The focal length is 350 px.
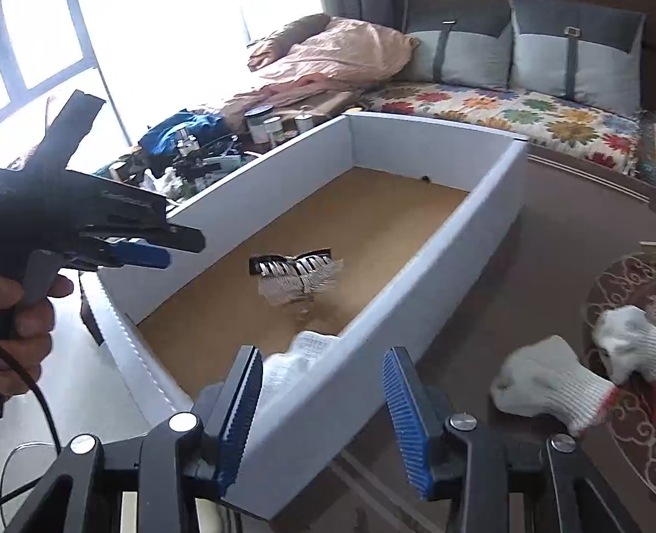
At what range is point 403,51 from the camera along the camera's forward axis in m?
1.28

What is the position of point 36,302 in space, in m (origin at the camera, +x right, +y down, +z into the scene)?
(-0.164, 0.020, 0.145)

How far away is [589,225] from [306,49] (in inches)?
50.60

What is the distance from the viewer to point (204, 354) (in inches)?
13.73

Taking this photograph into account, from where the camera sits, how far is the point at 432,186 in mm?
510

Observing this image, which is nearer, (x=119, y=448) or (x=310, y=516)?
(x=119, y=448)

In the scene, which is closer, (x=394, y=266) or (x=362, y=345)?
(x=362, y=345)

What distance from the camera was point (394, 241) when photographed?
42.7 centimetres

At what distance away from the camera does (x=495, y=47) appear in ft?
3.56

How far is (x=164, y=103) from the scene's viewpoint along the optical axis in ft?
8.51

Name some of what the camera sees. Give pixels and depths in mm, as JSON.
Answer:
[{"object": "cloth", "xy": [303, 348], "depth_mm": 282}, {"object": "cushioned sofa", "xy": [540, 117], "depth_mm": 860}]

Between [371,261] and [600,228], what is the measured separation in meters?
0.33

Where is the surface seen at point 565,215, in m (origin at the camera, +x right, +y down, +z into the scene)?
(0.332, -0.070, 0.400)

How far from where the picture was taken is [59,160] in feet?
0.49

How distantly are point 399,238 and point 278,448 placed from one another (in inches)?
12.21

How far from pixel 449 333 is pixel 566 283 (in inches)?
6.09

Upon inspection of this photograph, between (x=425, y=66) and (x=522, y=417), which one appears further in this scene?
(x=425, y=66)

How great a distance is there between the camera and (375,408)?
266 millimetres
